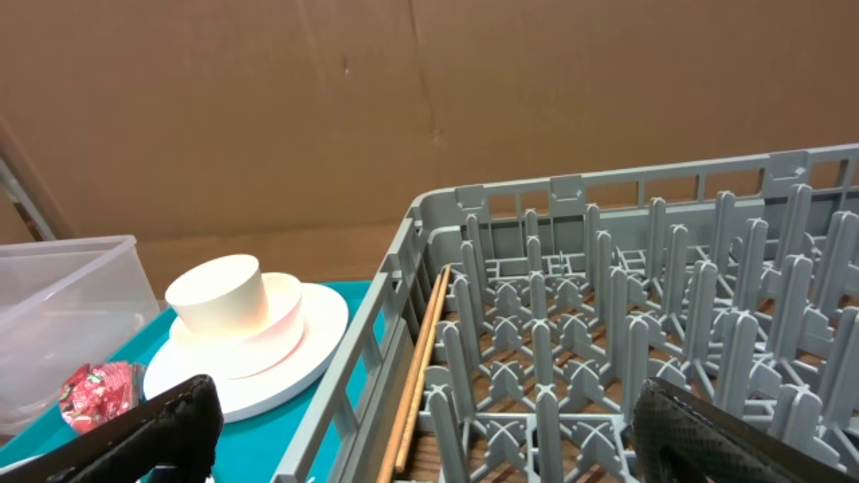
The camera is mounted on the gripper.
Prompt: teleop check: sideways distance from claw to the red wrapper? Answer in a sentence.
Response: The lateral offset of the red wrapper from the gripper fingertips is 28.5 cm left.

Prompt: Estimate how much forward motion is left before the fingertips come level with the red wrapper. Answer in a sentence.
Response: The forward distance from the fingertips along the gripper's axis to the red wrapper is 21.2 cm.

